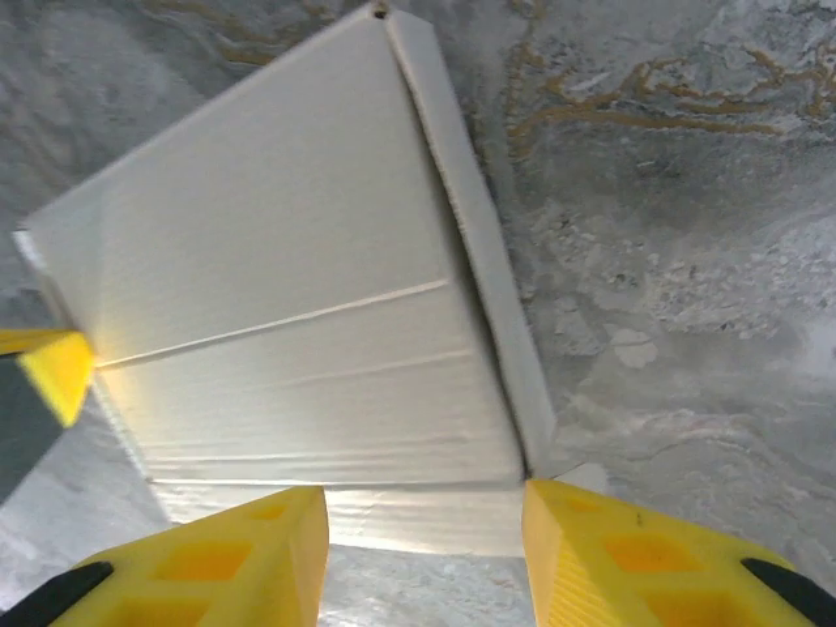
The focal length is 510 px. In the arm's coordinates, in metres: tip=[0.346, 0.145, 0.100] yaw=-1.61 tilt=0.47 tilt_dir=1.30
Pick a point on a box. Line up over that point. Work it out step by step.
Box: pixel (288, 340)
Spot straight below the gripper: (517, 375)
Error right in the picture ≈ -0.075 m
Error up in the picture ≈ 0.002 m
Picture right, in the arm's axes = (cos(yaw), sin(yaw)) = (cos(-1.61), sin(-1.61)) = (-0.039, -0.999)
Picture up, in the arm's axes = (-sin(yaw), cos(yaw)) = (0.999, -0.039)
Move = error right * picture right + error up * picture up = -0.075 * (-0.039, -0.999) + 0.002 * (0.999, -0.039) = (0.005, 0.075) m
Goal = tip + move = (0.346, 0.145) + (0.005, 0.075) = (0.351, 0.220) m
Length of the move = sqrt(0.005^2 + 0.075^2) = 0.075 m
Lined up before the move (within 0.02 m)? 0.075 >= 0.02, so no
